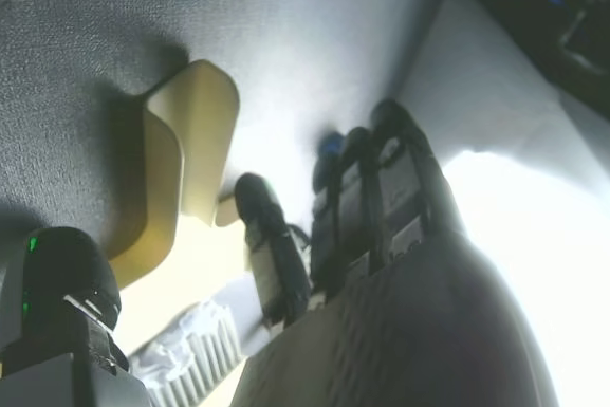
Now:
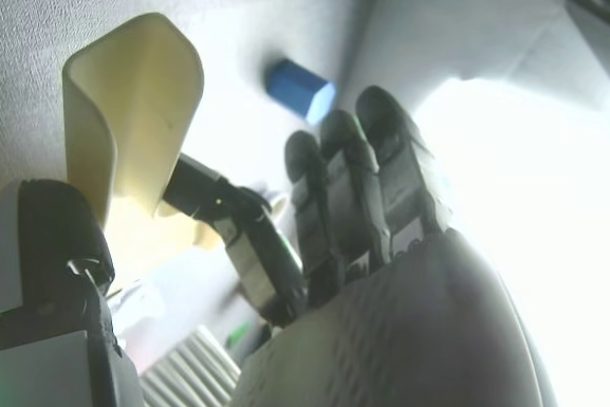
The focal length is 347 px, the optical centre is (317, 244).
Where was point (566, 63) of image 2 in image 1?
[560, 146]
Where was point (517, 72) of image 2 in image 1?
[520, 151]
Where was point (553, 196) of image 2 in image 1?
[551, 250]
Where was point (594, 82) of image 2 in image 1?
[583, 162]
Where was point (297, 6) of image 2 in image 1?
[348, 97]
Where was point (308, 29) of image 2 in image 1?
[352, 111]
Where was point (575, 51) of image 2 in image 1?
[567, 137]
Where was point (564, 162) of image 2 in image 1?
[560, 223]
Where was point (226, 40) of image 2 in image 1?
[299, 126]
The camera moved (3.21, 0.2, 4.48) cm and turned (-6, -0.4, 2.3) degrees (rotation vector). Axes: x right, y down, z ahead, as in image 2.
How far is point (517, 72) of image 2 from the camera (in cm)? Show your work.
Match in image 1: (520, 151)
Lens distortion: small
Without the rotation = (520, 151) rotated by (6, 0.4, -2.3) degrees = (526, 102)
Disparity in y = 102 - 72 = 30 px
Pixels from centre = 102 - 244 = -142 px
Depth = (focal length × move down - pixels from centre × move ahead) / disparity = (347 × 0.2 - (-142) × 4.48) / 30 = (69.4 - (-636.16)) / 30 = 705.56 / 30 = 23.5 cm
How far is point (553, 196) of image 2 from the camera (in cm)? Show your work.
Match in image 1: (551, 250)
Lens distortion: small
Without the rotation = (551, 250) rotated by (6, 0.4, -2.3) degrees = (555, 204)
Disparity in y = 204 - 196 = 8 px, too small to triangulate
Depth ≈ 28.7 cm
